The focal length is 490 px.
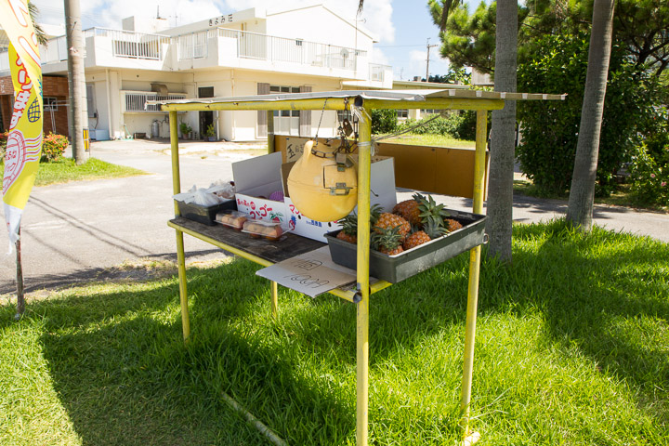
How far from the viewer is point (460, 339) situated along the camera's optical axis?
310 centimetres

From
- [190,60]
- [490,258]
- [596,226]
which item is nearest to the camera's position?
[490,258]

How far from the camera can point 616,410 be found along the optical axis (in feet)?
8.16

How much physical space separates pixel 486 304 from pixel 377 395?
148 centimetres

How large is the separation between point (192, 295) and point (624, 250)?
161 inches

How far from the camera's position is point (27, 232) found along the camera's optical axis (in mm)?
6332

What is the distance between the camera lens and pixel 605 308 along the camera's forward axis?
11.6 ft

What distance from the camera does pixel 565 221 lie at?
17.9ft

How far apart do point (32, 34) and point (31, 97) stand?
0.50 m

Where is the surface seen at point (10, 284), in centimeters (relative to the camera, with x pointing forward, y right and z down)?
(448, -295, 56)

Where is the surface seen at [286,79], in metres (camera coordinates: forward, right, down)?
(22.22, -2.16, -6.49)

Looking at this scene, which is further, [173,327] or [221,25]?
[221,25]

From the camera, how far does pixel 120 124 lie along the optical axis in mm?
20828

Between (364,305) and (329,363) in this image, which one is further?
(329,363)

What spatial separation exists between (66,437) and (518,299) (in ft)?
9.86

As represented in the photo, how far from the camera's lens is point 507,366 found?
2.76m

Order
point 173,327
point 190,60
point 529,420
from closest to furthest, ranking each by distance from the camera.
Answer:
point 529,420 < point 173,327 < point 190,60

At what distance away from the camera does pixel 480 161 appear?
224cm

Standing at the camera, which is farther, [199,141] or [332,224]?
[199,141]

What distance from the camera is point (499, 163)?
4129 mm

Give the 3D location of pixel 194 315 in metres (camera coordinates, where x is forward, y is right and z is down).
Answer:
(3.53, -1.00, 0.66)

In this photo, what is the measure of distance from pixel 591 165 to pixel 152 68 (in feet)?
63.3

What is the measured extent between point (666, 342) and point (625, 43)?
25.8 feet
